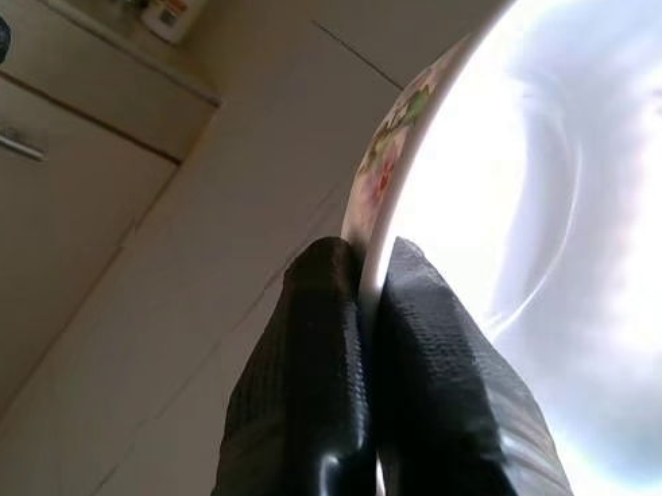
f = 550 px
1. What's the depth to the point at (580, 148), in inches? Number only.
5.8
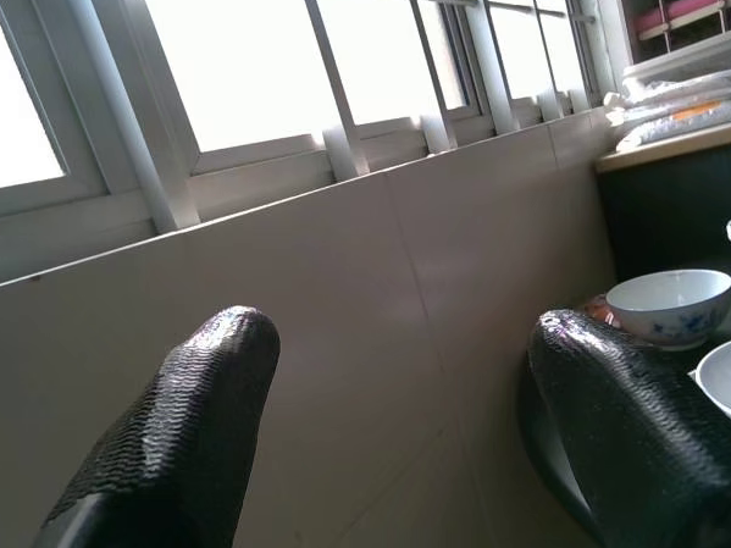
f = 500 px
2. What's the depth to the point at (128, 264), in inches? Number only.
10.3
